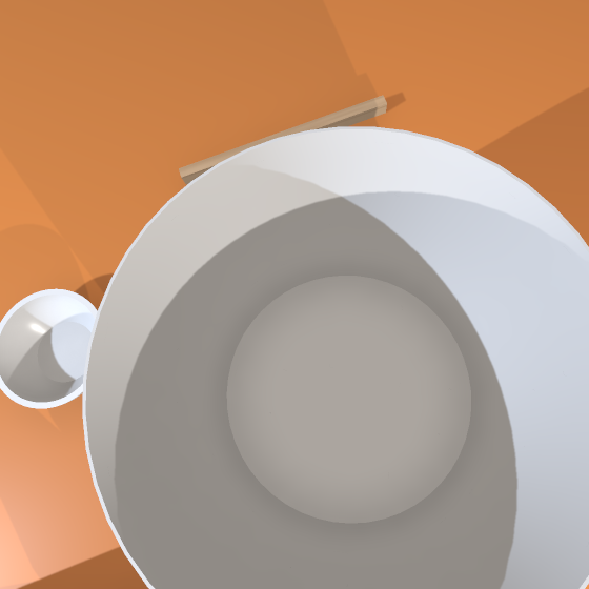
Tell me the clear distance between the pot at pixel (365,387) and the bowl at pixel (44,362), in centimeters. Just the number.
7.7
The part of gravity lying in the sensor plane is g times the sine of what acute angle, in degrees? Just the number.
15
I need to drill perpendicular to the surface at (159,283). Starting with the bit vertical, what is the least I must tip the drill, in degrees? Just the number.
87
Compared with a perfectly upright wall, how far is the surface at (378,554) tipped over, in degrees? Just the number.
15
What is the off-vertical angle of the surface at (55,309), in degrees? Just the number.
36
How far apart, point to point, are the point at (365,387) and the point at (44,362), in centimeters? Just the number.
26.0
